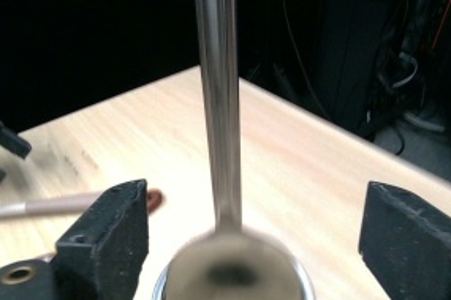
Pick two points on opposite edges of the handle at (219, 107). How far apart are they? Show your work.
Real size: about 1.8 cm
Opposite edges: (204, 108), (237, 107)
Size in pixels = sqrt((237 - 204)^2 + (108 - 107)^2) = 33 px
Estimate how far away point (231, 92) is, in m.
0.177
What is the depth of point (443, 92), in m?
1.513
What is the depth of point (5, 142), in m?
0.419
